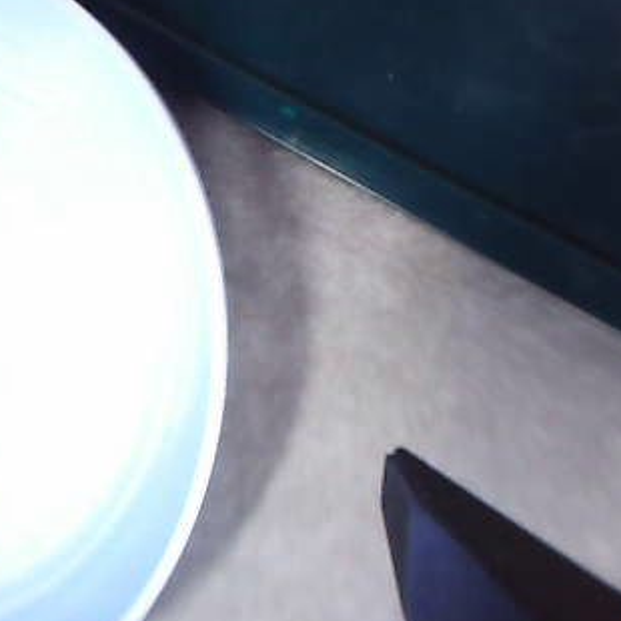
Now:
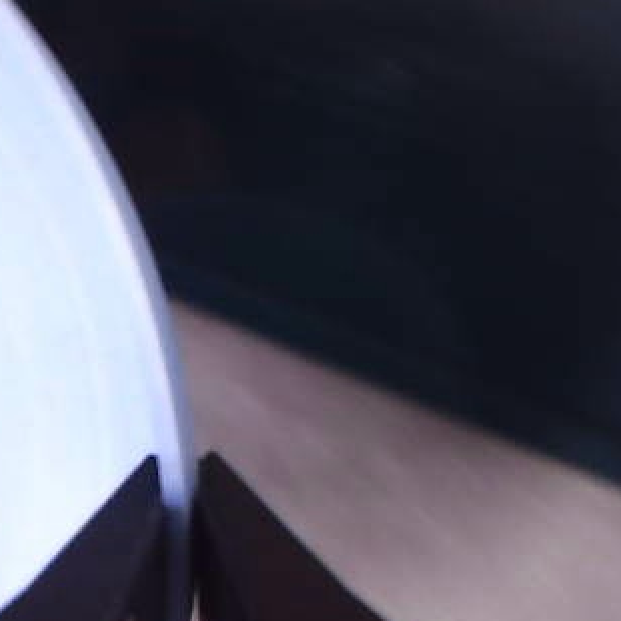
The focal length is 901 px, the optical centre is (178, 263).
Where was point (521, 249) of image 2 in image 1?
[591, 68]
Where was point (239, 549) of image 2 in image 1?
on the gripper
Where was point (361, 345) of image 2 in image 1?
[378, 161]
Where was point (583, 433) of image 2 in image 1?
[620, 290]
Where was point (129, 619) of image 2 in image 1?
on the gripper
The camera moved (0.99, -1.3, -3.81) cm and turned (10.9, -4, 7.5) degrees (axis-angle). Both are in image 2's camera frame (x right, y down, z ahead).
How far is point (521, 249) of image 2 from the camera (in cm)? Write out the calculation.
Match in image 1: (591, 68)
Lens distortion: small
With the camera's turn undone = (591, 68) rotated by (-10.9, 4, -7.5) degrees = (638, 182)
Shift in x = 638 - 521 = 117 px
Pixels from centre = 638 - 178 = 460 px
Depth = (focal length * move right - pixels from centre * move ahead) / shift = (901 * 0.99 - 460 * (-3.81)) / 117 = (891.99 - (-1752.6)) / 117 = 2644.59 / 117 = 22.6 cm
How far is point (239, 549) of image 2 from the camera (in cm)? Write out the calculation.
Match in image 1: it moves with the camera, so can't triangulate
Depth by eye: about 9.2 cm
